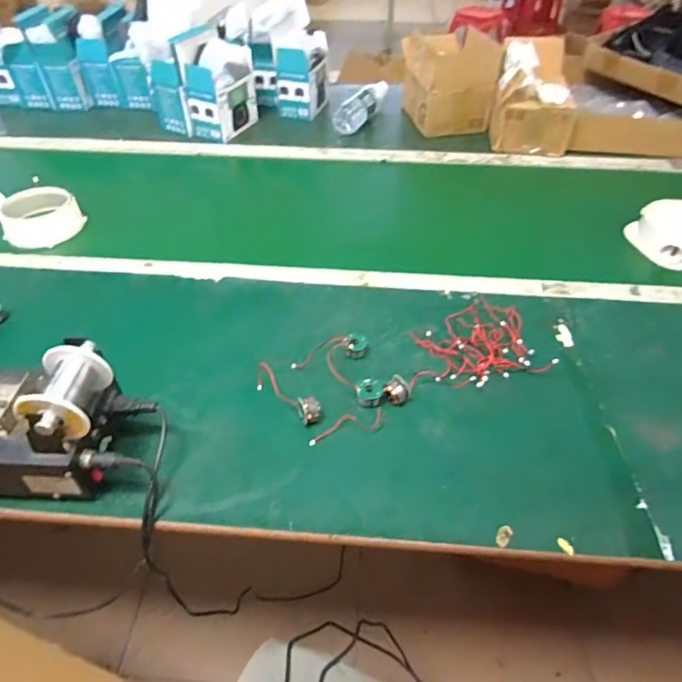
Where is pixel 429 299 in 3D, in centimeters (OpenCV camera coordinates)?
(13.7, -6.4, 76.2)

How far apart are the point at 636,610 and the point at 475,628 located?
13.81 inches

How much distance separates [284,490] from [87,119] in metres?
1.26

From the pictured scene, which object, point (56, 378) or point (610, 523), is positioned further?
point (610, 523)

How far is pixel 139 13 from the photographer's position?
1131mm

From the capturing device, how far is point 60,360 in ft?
1.60

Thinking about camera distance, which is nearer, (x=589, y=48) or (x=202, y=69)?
(x=202, y=69)

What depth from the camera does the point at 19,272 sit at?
0.76m

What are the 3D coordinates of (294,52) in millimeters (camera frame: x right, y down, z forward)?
(-108, -671, 1150)

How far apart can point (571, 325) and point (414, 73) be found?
788 millimetres

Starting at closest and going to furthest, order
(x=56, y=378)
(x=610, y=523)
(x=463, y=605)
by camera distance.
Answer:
1. (x=56, y=378)
2. (x=610, y=523)
3. (x=463, y=605)

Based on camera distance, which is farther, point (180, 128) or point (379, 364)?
point (180, 128)

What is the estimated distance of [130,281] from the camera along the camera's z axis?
2.529ft

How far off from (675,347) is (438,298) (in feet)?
1.12

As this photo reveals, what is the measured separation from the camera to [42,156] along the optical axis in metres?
1.31

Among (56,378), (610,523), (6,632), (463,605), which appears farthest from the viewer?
(463,605)

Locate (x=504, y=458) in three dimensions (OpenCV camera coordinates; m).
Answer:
(0.188, 0.135, 0.569)

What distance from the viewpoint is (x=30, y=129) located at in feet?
4.40

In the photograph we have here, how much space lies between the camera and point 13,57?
1.21 m

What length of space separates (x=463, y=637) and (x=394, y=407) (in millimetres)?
813

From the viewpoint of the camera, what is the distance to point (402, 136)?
131.6cm

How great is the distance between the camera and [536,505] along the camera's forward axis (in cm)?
53.4

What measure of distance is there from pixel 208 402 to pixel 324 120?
3.125ft
